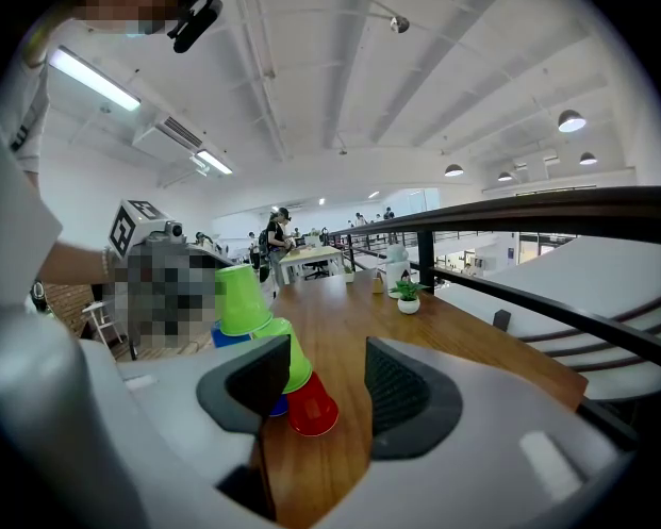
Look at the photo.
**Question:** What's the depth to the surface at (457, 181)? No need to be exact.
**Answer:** 4.14 m

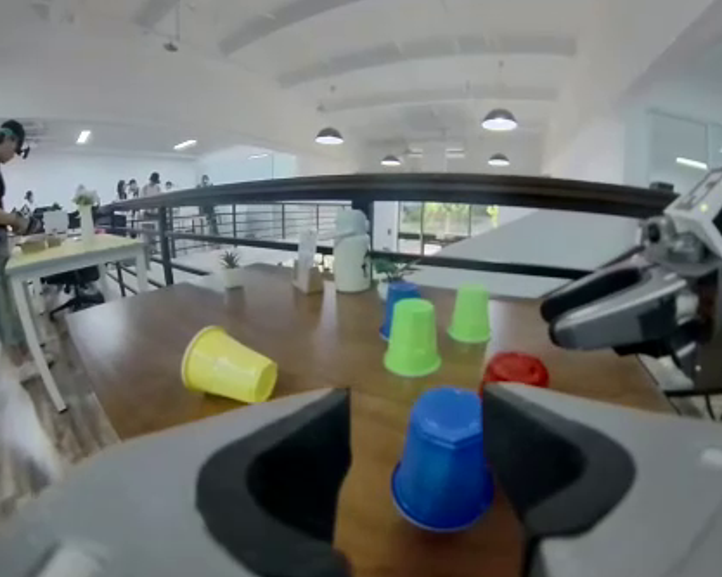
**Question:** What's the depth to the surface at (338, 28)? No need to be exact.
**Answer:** 2.72 m

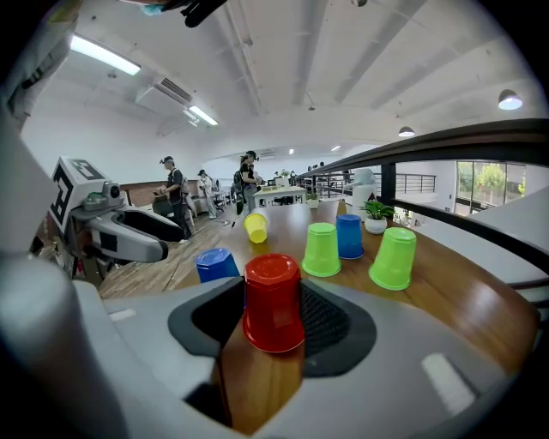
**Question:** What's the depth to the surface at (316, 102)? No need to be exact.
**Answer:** 3.17 m

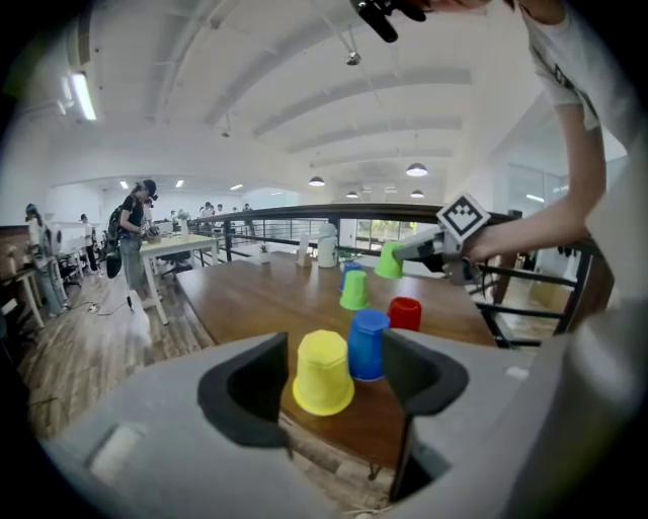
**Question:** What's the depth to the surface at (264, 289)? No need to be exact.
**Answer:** 0.42 m

